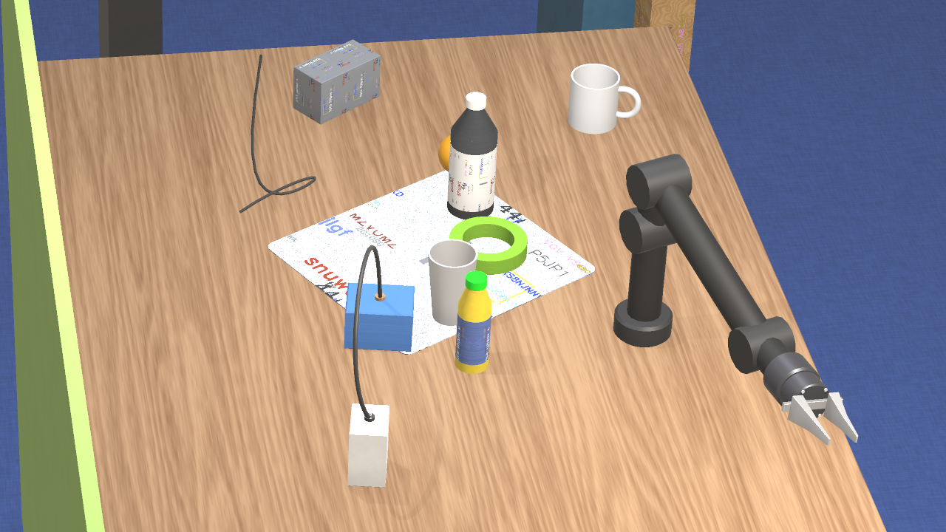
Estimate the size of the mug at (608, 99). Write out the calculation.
Physical size ≈ 11.1 cm
Endpoints: (569, 96), (640, 102)
Apparent size = √((640 − 569)² + (102 − 96)²) = 71 px
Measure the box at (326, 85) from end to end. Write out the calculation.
Physical size ≈ 15.0 cm
Endpoints: (293, 102), (380, 60)
Apparent size = √((380 − 293)² + (102 − 60)²) = 97 px
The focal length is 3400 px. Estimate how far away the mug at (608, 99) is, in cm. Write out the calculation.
Depth = focal length × physical size ÷ apparent size = 3400 × 11.1 ÷ 71 = 531.5 cm
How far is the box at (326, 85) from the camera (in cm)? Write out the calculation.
Depth = focal length × physical size ÷ apparent size = 3400 × 15.0 ÷ 97 = 525.8 cm
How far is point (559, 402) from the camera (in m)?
4.697
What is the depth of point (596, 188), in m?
5.135
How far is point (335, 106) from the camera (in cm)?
524.8
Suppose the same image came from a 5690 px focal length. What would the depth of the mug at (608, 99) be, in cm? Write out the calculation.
Depth = focal length × physical size ÷ apparent size = 5690 × 11.1 ÷ 71 = 889.6 cm
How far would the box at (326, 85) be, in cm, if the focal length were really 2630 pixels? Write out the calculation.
Depth = focal length × physical size ÷ apparent size = 2630 × 15.0 ÷ 97 = 406.7 cm
